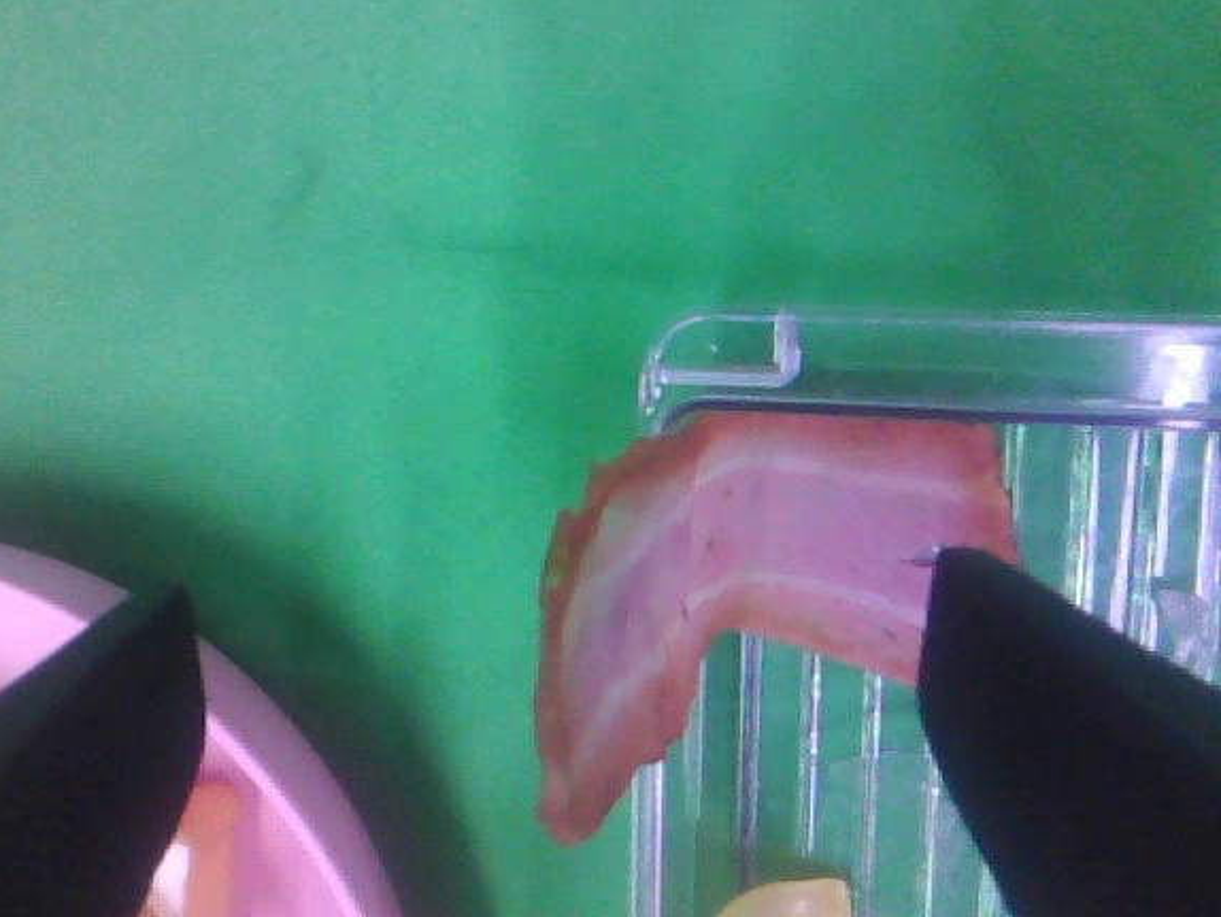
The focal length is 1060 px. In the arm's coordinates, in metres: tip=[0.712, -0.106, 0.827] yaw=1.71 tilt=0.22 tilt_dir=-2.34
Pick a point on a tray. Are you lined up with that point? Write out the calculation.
Tray: pixel (803, 773)
Spot straight below the gripper: (541, 644)
Error right in the image ≈ 0.042 m
Error up in the image ≈ -0.059 m
Image right, in the arm's axes = (cos(yaw), sin(yaw)) = (cos(1.71), sin(1.71)) = (-0.139, 0.990)
Image up, in the arm's axes = (-sin(yaw), cos(yaw)) = (-0.990, -0.139)
Move = error right * image right + error up * image up = 0.042 * (-0.139, 0.990) + (-0.059) * (-0.990, -0.139) = (0.053, 0.050) m
New position = tip + move = (0.712, -0.106) + (0.053, 0.050) = (0.765, -0.056) m
Length of the move = sqrt(0.053^2 + 0.050^2) = 0.073 m
Lined up (within 0.02 m)? 0.073 >= 0.02, so no
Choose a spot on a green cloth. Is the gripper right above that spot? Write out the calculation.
Green cloth: pixel (292, 220)
Spot straight below the gripper: (541, 644)
Error right in the image ≈ -0.061 m
Error up in the image ≈ 0.042 m
Image right, in the arm's axes = (cos(yaw), sin(yaw)) = (cos(1.71), sin(1.71)) = (-0.139, 0.990)
Image up, in the arm's axes = (-sin(yaw), cos(yaw)) = (-0.990, -0.139)
Move = error right * image right + error up * image up = -0.061 * (-0.139, 0.990) + 0.042 * (-0.990, -0.139) = (-0.033, -0.066) m
New position = tip + move = (0.712, -0.106) + (-0.033, -0.066) = (0.679, -0.172) m
Length of the move = sqrt((-0.033)^2 + (-0.066)^2) = 0.074 m
Lined up (within 0.02 m)? 0.074 >= 0.02, so no
